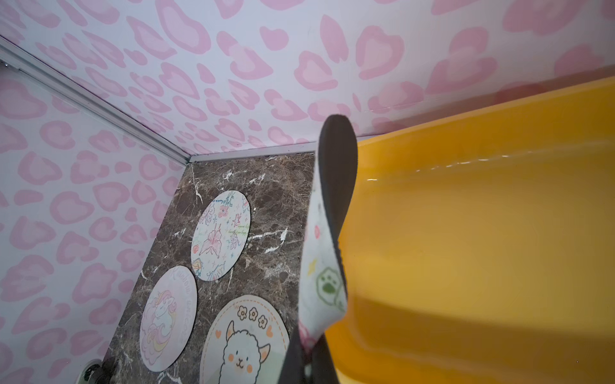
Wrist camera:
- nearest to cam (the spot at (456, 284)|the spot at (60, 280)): The spot at (456, 284).
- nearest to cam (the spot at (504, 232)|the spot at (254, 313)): The spot at (504, 232).
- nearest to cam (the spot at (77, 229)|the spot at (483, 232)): The spot at (483, 232).
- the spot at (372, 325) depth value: 24.9 cm.
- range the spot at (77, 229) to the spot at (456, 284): 75.9 cm.
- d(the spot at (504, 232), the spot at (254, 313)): 34.4 cm.
